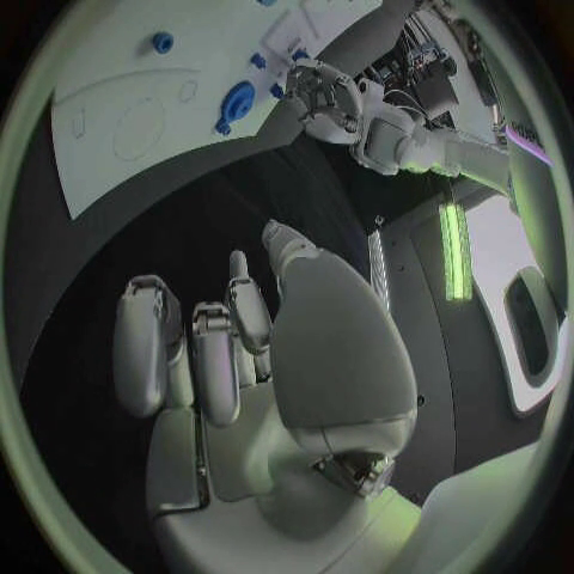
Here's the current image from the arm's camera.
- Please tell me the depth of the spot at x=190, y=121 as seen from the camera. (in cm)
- 15.2 centimetres
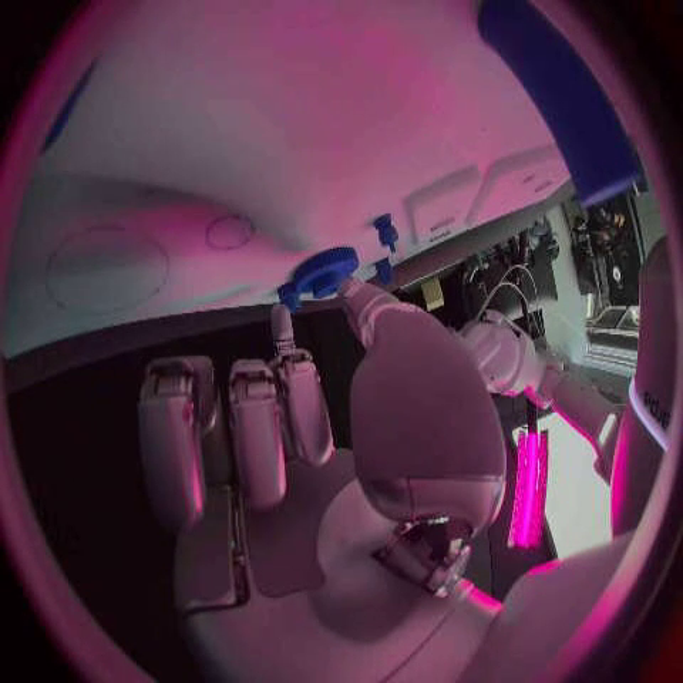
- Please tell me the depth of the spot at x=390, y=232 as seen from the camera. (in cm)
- 12.2 centimetres
